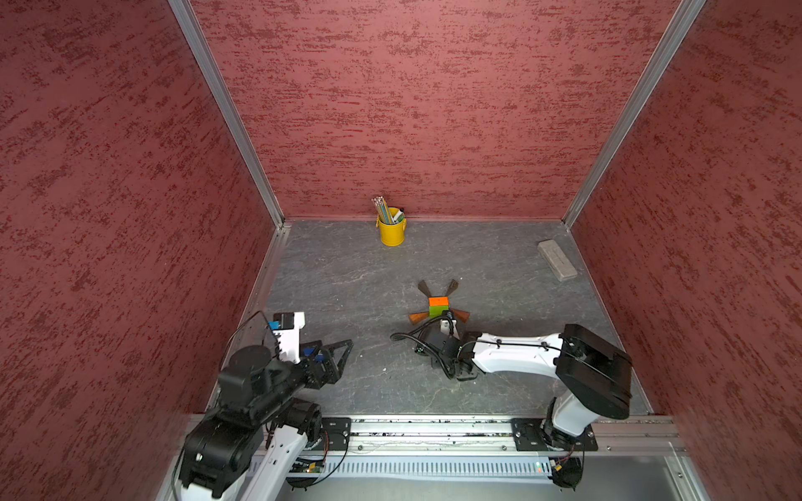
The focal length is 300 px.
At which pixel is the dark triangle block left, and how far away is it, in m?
(422, 285), 1.013 m
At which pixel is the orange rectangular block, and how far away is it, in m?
(433, 301), 0.970 m
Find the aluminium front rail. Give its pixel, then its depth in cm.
(369, 435), 76.5 cm
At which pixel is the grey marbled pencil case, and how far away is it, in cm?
(553, 255), 108.6 cm
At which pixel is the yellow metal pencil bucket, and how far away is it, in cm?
(392, 235), 111.9 cm
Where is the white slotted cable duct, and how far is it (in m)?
(536, 465), 0.717 m
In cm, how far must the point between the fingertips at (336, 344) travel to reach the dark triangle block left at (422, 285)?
43.1
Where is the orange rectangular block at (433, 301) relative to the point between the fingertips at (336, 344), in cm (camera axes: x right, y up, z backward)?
23.0, 3.3, -33.2
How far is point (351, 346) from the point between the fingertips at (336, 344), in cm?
5.0
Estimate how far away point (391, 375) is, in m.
0.851
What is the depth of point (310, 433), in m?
0.664
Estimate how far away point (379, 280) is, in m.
1.052
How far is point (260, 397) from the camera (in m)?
0.457
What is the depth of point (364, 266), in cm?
108.5
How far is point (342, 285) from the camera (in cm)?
103.8
